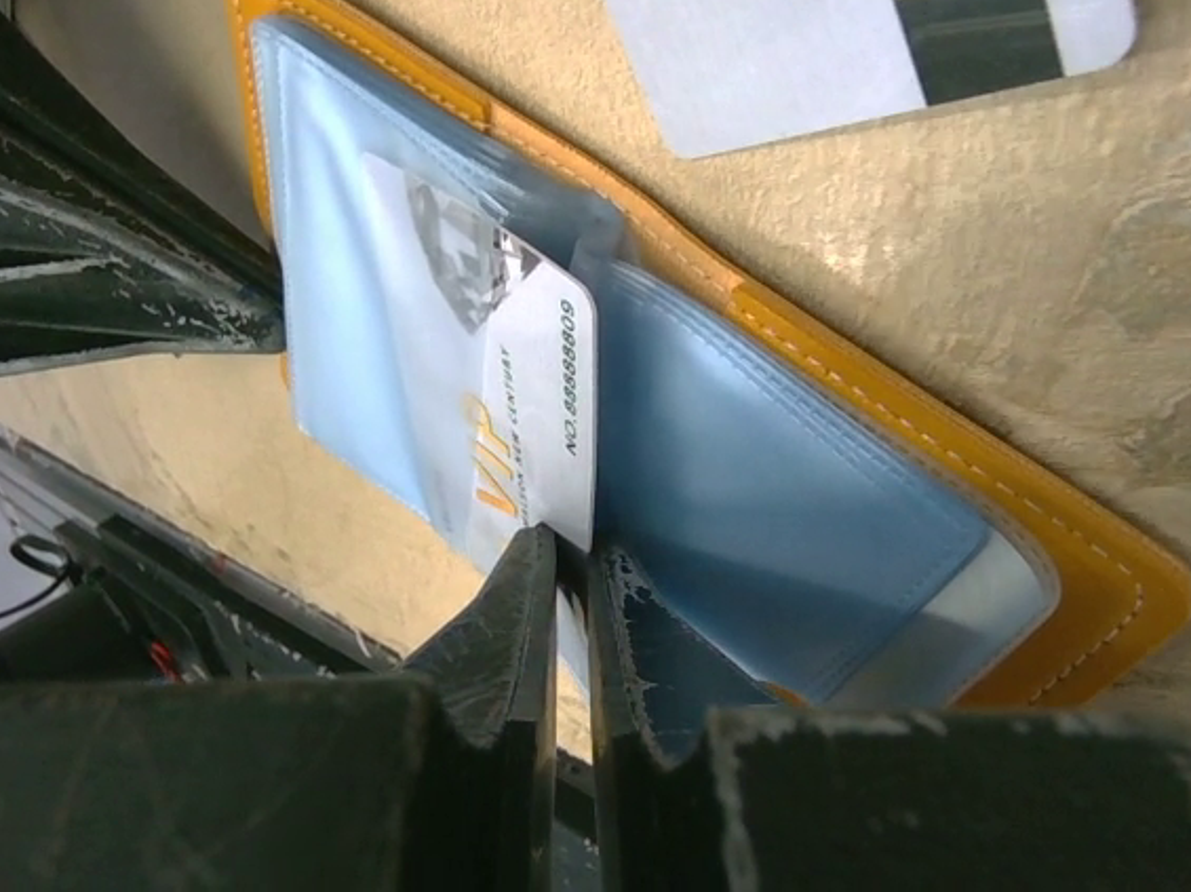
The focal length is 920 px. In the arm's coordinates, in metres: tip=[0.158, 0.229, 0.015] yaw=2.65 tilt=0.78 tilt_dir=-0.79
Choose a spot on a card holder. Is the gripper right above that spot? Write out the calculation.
Card holder: pixel (844, 637)
Where the gripper would land: (628, 523)
Offset right in the picture ≈ 0.045 m
Offset up in the picture ≈ 0.015 m (as if seen from straight overhead; perspective puts the point's pixel below the landing spot)
Picture right, in the arm's axes = (cos(yaw), sin(yaw)) = (cos(2.65), sin(2.65)) = (-0.882, 0.472)
Picture up, in the arm's axes = (-sin(yaw), cos(yaw)) = (-0.472, -0.882)
Move = offset right · picture right + offset up · picture up = 0.045 · (-0.882, 0.472) + 0.015 · (-0.472, -0.882) = (-0.047, 0.008) m
New position = tip + move = (0.158, 0.229) + (-0.047, 0.008) = (0.111, 0.237) m
Distance to move = √((-0.047)² + 0.008²) = 0.048 m
Lined up (within 0.02 m)? 0.048 ≥ 0.02, so no
